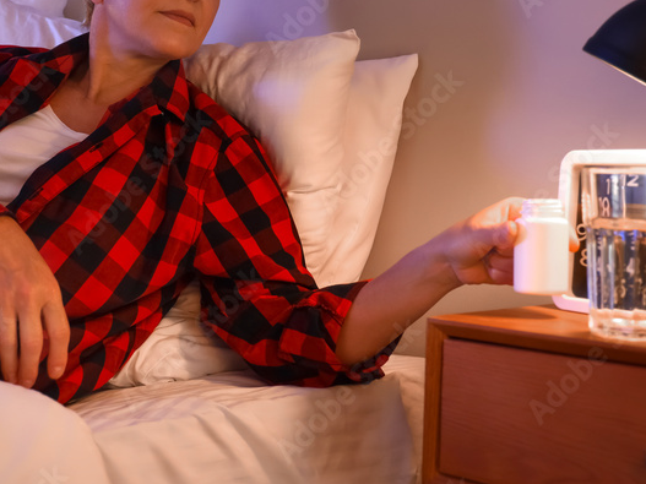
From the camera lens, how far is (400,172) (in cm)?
147

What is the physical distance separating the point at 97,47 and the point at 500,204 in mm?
765

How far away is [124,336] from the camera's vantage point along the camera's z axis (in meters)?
1.22

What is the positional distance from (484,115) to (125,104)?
1.69 feet

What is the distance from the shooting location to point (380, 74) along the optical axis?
1.42m

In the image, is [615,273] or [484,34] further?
[484,34]

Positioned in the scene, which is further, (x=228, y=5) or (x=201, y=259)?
(x=228, y=5)

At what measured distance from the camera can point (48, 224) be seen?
1.19 meters

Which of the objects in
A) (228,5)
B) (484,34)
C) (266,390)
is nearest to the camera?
(266,390)

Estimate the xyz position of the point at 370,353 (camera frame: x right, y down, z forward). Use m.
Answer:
(0.05, 0.13, 1.10)

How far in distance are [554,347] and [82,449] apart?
0.44 meters

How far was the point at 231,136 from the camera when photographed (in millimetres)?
1320

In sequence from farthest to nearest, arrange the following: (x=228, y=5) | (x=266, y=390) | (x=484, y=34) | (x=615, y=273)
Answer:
(x=228, y=5)
(x=484, y=34)
(x=266, y=390)
(x=615, y=273)

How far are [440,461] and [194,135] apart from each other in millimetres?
583

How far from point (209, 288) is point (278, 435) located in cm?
28

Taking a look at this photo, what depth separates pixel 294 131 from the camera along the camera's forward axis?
1.32 metres

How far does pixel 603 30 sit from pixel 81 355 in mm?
722

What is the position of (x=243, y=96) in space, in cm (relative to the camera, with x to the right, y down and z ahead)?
(-12, -22, 140)

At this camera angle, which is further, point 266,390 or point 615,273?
point 266,390

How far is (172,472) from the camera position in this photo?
988mm

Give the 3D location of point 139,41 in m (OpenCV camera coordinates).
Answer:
(-0.27, -0.30, 1.36)

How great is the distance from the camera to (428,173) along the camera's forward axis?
1.43 meters

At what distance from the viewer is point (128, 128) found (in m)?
1.26
